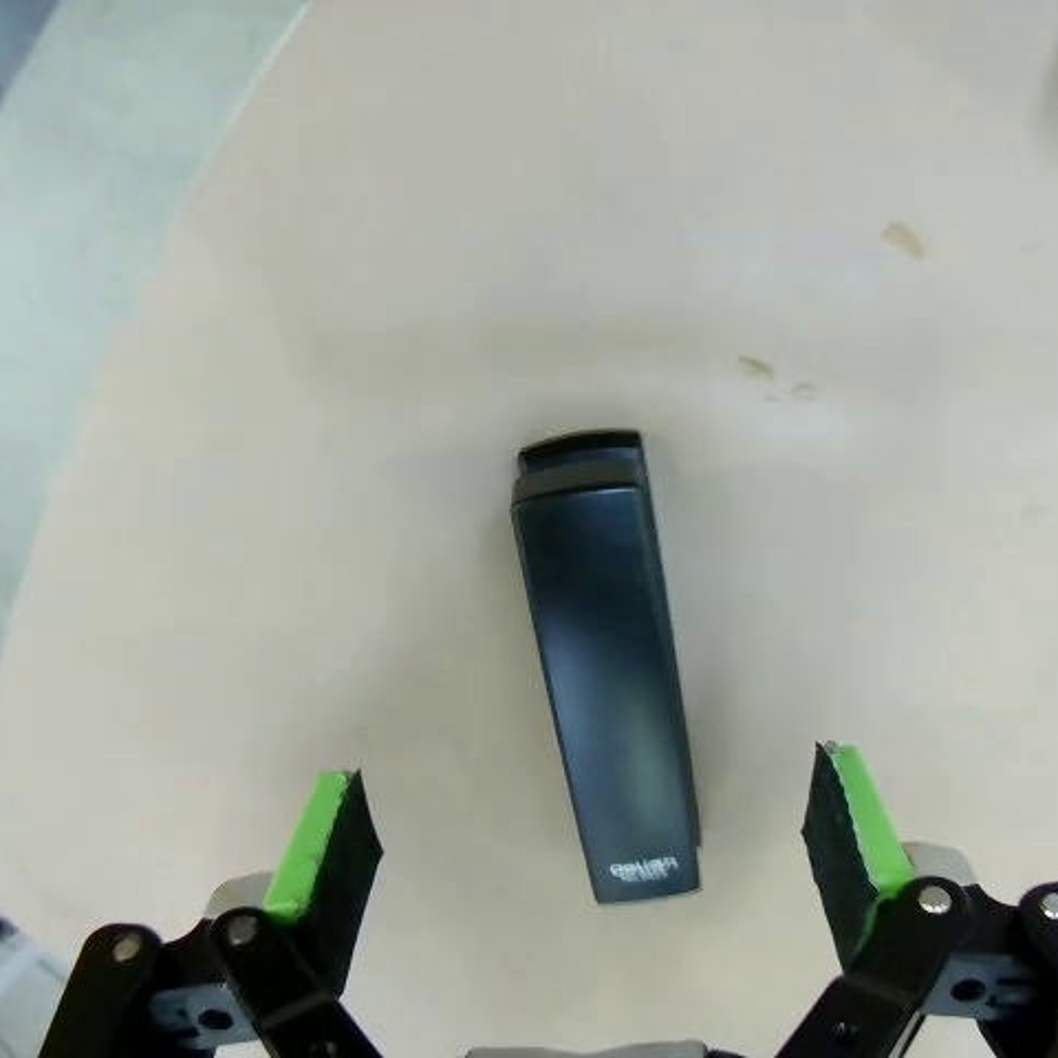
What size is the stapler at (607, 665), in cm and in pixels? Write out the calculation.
True size ≈ 12.0 cm
Edge pixels: (570, 435), (645, 900)
Size in the image = sqrt((645 - 570)^2 + (900 - 435)^2) = 471 px
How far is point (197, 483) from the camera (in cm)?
21.5
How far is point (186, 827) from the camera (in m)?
0.233
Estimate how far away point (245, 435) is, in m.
0.211
